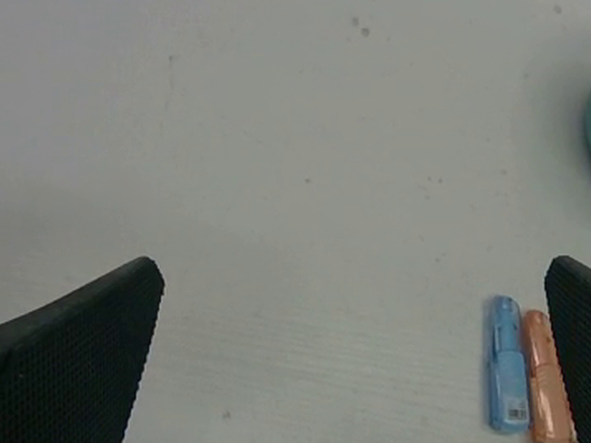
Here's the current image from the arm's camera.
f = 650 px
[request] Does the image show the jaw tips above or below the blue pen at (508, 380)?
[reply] The jaw tips appear above the blue pen at (508, 380) in the image.
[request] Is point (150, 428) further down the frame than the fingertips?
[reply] Yes.
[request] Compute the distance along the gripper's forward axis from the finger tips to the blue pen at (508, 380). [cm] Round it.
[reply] Roughly 10 cm.
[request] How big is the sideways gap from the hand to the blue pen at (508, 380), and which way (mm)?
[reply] Roughly 88 mm right.
